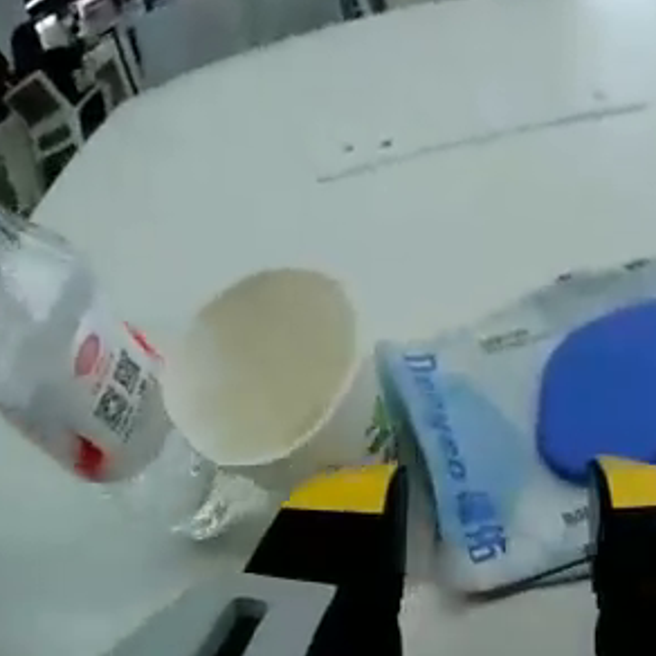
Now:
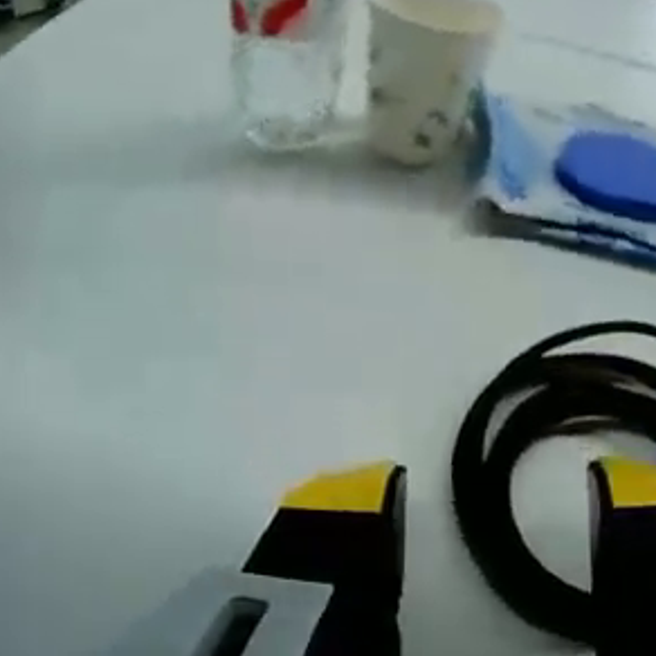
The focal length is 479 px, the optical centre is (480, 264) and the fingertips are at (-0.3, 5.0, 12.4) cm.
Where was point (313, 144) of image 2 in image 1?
[230, 519]
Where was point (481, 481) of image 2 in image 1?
out of view
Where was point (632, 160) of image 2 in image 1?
[642, 349]
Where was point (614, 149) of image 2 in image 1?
[612, 343]
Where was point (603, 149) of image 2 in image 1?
[597, 355]
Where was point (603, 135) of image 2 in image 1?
[591, 327]
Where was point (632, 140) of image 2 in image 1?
[632, 309]
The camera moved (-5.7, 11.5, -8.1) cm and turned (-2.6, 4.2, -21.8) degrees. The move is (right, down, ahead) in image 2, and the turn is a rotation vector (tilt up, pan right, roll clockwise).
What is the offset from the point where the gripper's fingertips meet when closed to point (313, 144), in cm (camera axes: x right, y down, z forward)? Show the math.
In image 1: (230, 519)
Lens distortion: too large to triangulate
Depth ≈ 23.8 cm
Right of the camera ≈ -8.9 cm
Down from the camera ≈ -6.3 cm
Offset = (right, down, depth) - fingertips = (-8.9, -6.3, 23.8) - (-0.3, 5.0, 12.4) = (-8.6, -11.3, 11.4) cm
Between the fingers? no
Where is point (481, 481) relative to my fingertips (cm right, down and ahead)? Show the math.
In image 1: out of view, so can't triangulate
Depth ≈ 13.2 cm
Right of the camera ≈ 0.1 cm
Down from the camera ≈ 6.5 cm
Offset = (right, down, depth) - fingertips = (0.1, 6.5, 13.2) - (-0.3, 5.0, 12.4) = (0.4, 1.5, 0.8) cm
Between the fingers? maybe
